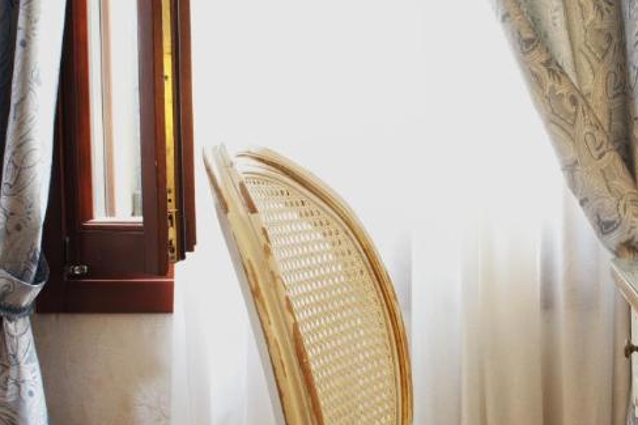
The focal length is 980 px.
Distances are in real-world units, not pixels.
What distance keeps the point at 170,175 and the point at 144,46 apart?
0.23 m

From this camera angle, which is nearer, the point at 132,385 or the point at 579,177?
the point at 579,177

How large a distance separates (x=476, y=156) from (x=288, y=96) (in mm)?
389

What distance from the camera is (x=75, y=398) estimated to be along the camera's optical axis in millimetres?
2154

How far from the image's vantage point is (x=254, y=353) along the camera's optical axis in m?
1.94

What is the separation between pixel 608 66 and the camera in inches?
69.2

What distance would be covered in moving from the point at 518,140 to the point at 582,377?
0.47 m

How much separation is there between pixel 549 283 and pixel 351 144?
1.57 feet

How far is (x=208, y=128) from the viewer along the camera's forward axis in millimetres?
2011

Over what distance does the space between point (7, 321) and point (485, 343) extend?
3.07ft

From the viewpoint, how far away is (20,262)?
1.98 meters

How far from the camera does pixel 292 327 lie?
86 centimetres

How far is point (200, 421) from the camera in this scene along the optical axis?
197 centimetres

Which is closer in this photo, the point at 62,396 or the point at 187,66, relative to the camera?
the point at 187,66

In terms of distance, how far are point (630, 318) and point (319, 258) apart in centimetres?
84

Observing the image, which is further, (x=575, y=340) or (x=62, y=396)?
(x=62, y=396)

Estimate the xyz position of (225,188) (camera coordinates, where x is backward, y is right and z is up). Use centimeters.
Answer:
(-90, -8, 2)

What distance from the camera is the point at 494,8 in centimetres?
177

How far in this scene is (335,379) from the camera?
1.05 m

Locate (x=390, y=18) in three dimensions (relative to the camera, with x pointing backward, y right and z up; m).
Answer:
(-1.92, 0.14, 0.38)

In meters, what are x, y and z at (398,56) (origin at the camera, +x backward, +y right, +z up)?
(-1.91, 0.16, 0.30)
